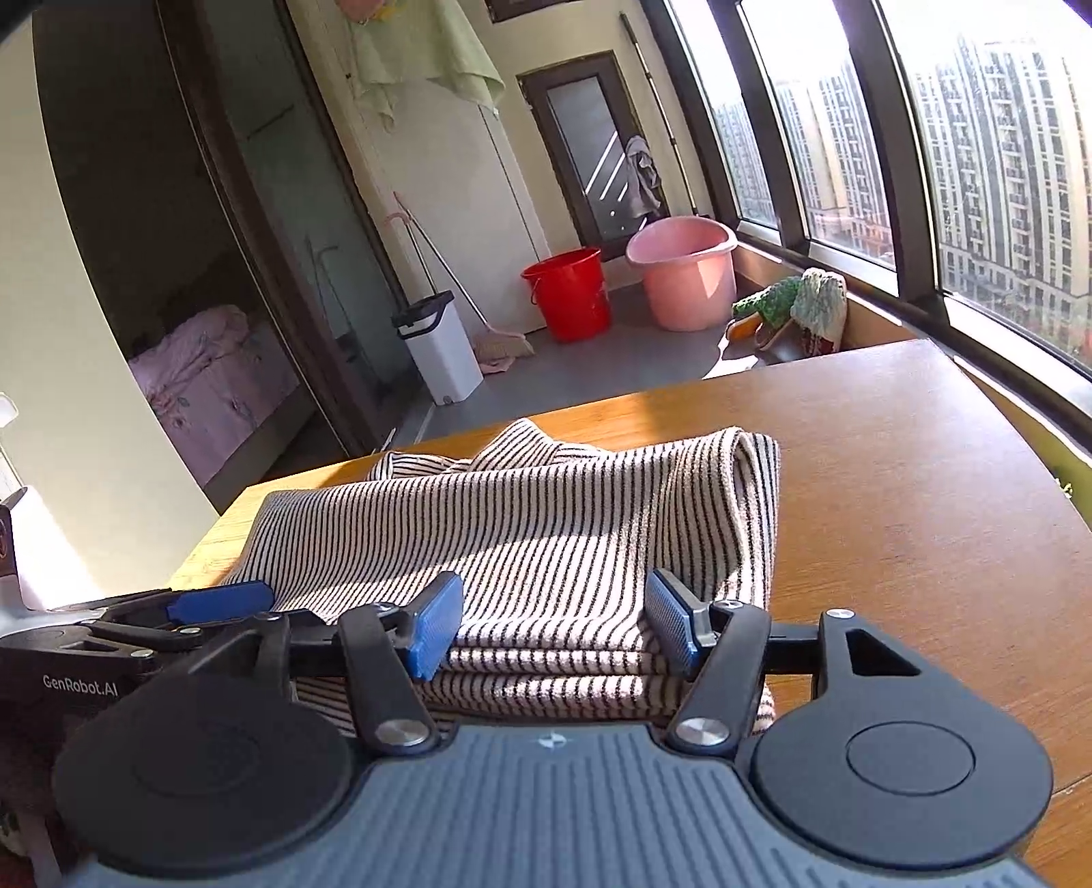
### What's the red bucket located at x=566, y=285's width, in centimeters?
28

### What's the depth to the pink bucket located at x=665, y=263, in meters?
1.62

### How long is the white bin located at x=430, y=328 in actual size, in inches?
16

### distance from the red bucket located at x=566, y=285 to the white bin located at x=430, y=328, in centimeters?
56

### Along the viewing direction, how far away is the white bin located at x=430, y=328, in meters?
1.74

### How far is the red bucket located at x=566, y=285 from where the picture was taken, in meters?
1.92

